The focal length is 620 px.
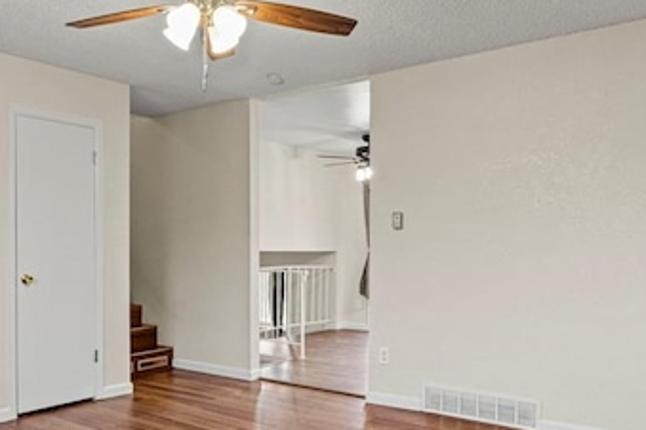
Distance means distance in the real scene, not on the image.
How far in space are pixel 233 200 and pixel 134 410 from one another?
6.87 feet

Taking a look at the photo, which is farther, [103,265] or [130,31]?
[103,265]

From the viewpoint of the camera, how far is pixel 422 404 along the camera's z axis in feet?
14.6

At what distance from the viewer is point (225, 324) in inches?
222

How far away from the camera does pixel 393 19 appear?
3697 millimetres

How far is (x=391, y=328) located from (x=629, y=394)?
1598 mm

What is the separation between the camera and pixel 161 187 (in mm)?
6230

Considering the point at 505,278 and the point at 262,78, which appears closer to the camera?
the point at 505,278

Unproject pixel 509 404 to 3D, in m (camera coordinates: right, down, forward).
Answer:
(1.22, 1.26, 4.11)

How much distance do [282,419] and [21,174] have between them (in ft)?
8.29

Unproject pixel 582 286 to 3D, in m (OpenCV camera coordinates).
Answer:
(1.59, 0.45, 3.92)

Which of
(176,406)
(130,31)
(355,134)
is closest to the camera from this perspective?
(130,31)

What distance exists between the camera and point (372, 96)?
4839 mm

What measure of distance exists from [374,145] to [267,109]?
1843 millimetres

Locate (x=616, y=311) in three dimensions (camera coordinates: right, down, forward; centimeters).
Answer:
(174, 58, 379)

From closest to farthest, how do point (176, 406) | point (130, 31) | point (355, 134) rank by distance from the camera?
point (130, 31) → point (176, 406) → point (355, 134)

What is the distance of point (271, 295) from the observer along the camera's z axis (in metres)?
7.83

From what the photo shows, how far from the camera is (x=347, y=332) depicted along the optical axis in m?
9.05

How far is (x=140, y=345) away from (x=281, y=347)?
2.04 meters

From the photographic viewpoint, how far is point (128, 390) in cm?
491

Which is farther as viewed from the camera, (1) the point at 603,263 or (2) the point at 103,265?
(2) the point at 103,265

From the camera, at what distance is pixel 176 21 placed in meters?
2.60

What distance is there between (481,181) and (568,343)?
47.0 inches
